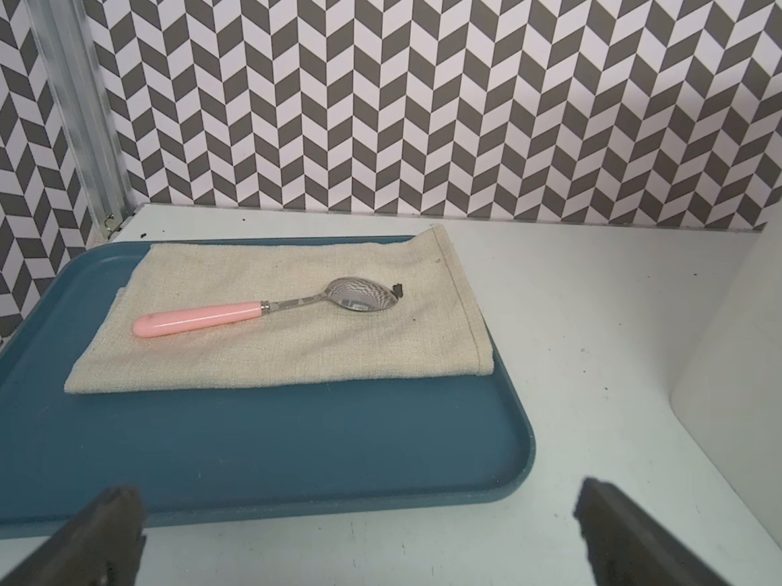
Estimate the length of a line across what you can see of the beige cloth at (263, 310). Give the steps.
True span ~ 26.4 cm
Edges: (106, 319), (474, 299)
Apparent span = sqrt((474 - 106)**2 + (319 - 299)**2) = 369 px
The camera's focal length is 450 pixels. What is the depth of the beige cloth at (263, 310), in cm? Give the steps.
Distance from the camera = focal length * true span / apparent span = 450 * 26.4 / 369 = 32.2 cm
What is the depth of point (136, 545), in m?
0.089
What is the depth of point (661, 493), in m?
0.234
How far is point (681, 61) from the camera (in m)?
0.426
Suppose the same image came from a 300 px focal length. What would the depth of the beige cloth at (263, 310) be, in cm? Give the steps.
Distance from the camera = focal length * true span / apparent span = 300 * 26.4 / 369 = 21.5 cm
